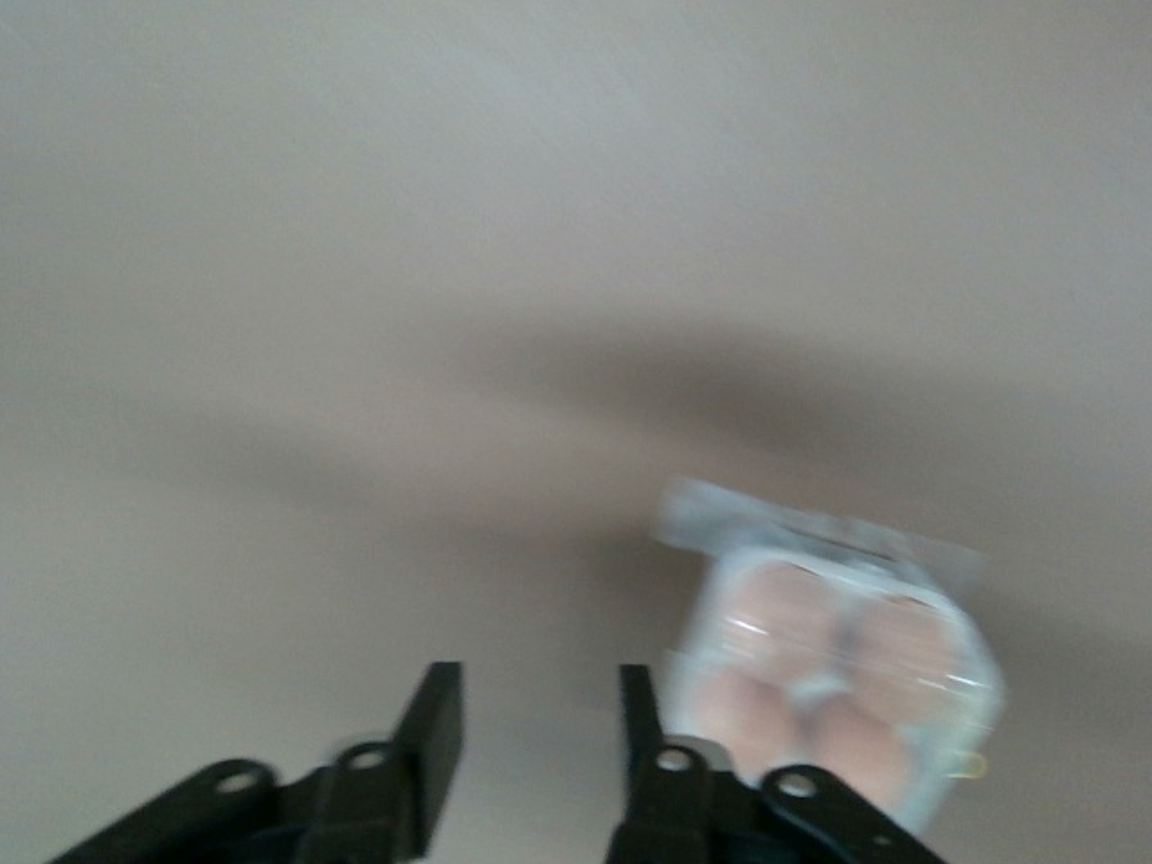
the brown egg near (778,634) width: 4 cm
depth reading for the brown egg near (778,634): 27 cm
